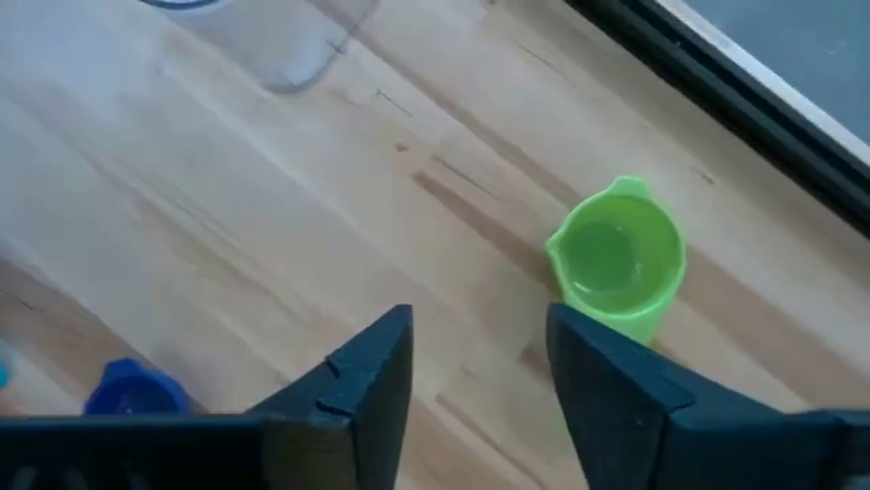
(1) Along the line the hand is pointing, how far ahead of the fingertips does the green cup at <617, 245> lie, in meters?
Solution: About 0.135 meters along the axis.
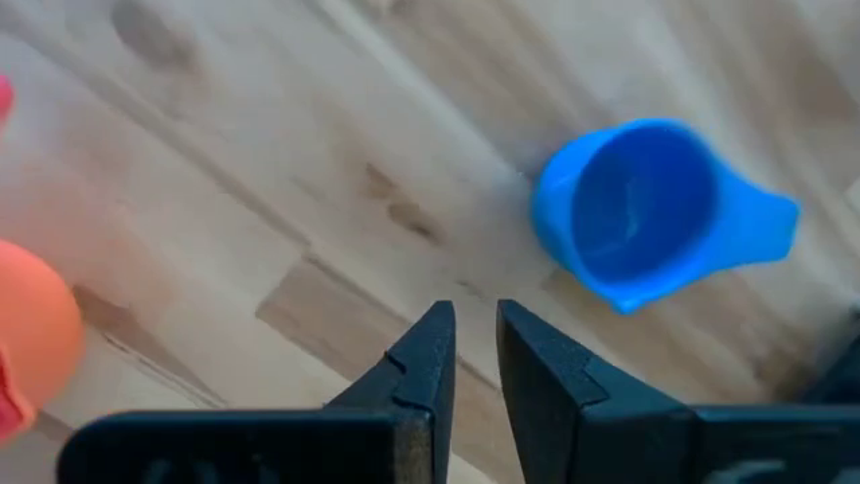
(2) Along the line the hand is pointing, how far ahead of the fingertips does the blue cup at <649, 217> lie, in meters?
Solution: About 0.113 meters along the axis.
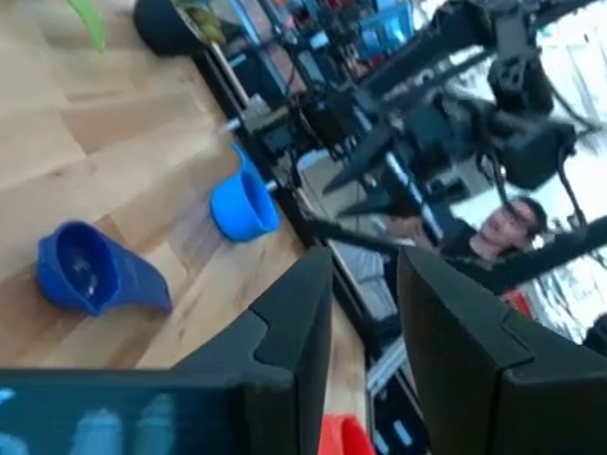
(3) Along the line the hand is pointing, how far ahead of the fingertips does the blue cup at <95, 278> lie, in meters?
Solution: About 0.167 meters along the axis.
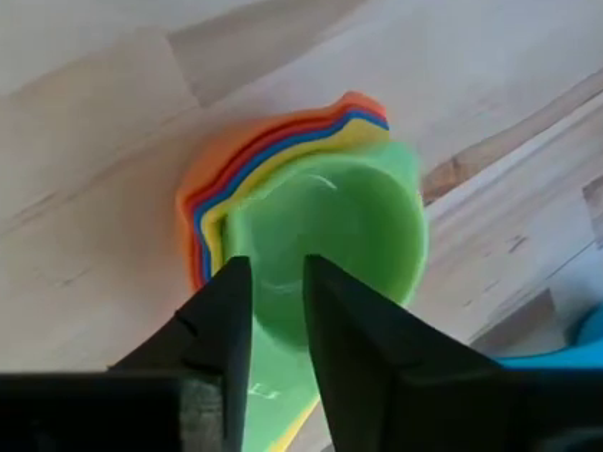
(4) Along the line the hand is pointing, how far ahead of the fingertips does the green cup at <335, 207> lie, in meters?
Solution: About 0.049 meters along the axis.
